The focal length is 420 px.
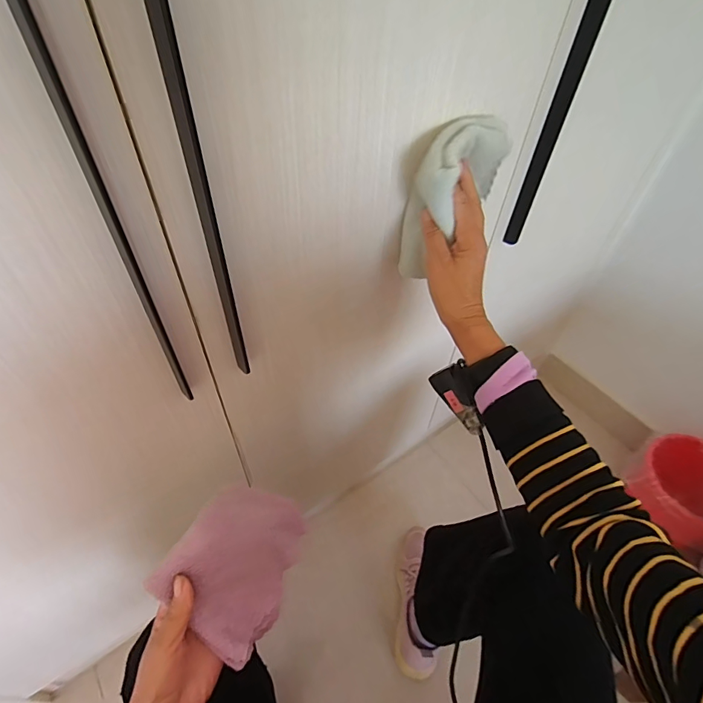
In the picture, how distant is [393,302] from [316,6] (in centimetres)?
32.6

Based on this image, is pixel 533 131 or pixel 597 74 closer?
pixel 533 131

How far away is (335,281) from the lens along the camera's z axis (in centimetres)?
45.0

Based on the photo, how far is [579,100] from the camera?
38.84 inches

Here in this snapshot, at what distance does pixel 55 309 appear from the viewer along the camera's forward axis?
29.6cm

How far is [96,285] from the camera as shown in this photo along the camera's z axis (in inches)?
11.90

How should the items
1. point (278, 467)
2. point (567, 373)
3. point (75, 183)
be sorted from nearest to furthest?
1. point (75, 183)
2. point (278, 467)
3. point (567, 373)

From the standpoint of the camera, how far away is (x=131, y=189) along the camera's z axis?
279mm

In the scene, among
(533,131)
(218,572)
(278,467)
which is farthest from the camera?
(278,467)

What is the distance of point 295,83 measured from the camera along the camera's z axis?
295mm

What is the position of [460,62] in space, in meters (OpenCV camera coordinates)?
(0.096, -0.254, 0.371)

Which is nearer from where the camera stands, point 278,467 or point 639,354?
point 278,467

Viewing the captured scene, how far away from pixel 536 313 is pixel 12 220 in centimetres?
121.9

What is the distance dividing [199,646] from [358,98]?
482 mm

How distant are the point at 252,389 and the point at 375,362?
21.4 centimetres

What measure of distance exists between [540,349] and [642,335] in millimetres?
263

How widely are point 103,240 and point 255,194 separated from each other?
0.377ft

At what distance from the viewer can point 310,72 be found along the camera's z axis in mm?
297

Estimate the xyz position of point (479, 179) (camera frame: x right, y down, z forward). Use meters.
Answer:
(0.139, -0.186, 0.457)

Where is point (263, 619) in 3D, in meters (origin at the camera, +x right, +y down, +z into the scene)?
(-0.084, 0.255, 0.402)

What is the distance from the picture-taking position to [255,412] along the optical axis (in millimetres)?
519

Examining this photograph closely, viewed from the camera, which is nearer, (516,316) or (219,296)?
(219,296)

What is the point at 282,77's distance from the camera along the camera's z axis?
0.288 meters
